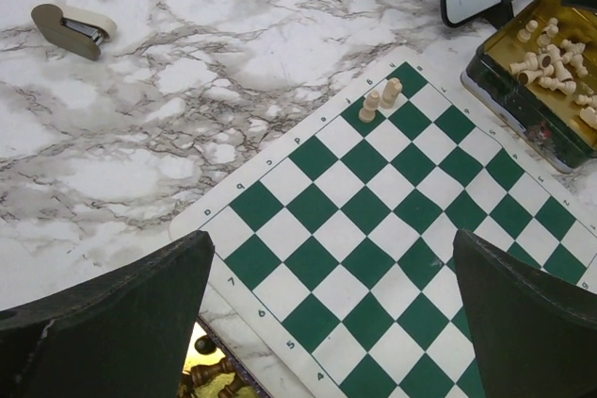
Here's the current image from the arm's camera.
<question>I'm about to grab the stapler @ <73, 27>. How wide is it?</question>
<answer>Something like 0.041 meters.</answer>
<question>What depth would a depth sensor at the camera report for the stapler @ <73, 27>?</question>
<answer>The camera is 0.389 meters from the stapler @ <73, 27>.</answer>
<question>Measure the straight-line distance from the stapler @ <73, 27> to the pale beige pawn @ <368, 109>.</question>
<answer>Estimated: 0.296 meters.</answer>
